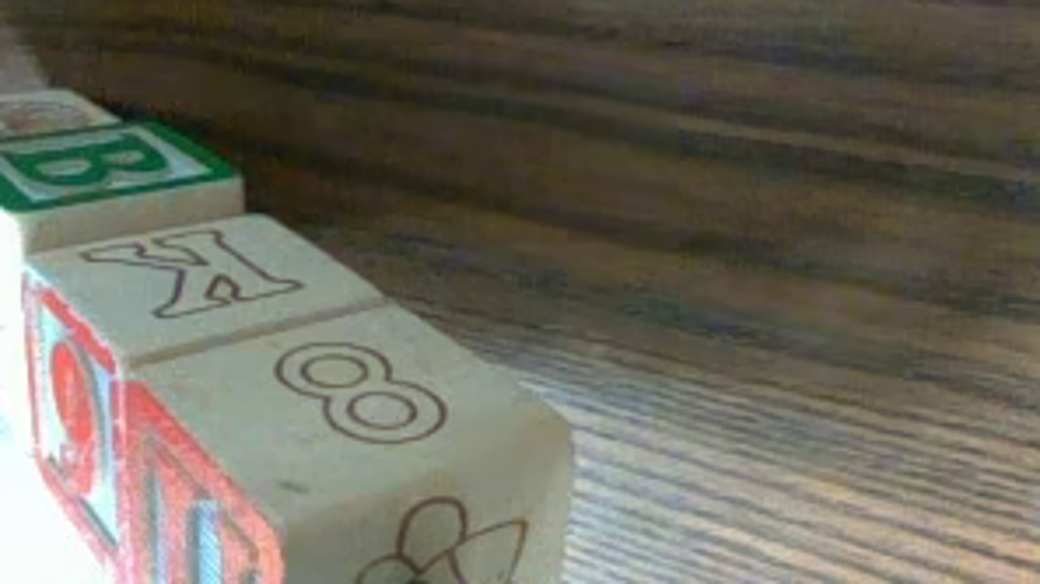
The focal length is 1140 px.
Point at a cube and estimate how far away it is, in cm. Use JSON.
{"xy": [141, 298], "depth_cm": 11.9}
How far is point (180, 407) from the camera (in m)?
0.100
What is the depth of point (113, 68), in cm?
18.1
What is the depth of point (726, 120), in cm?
11.7
